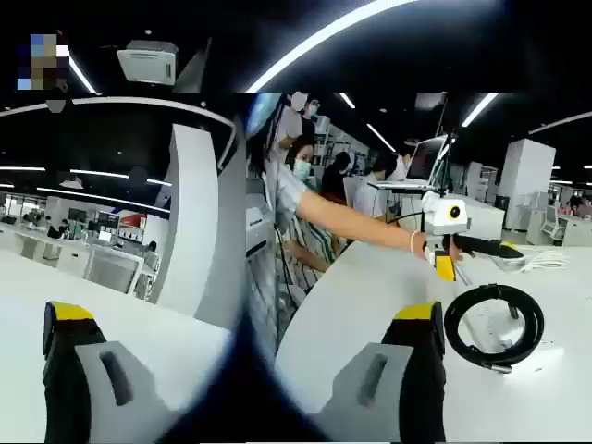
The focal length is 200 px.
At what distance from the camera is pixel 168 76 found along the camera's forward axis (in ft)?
5.892
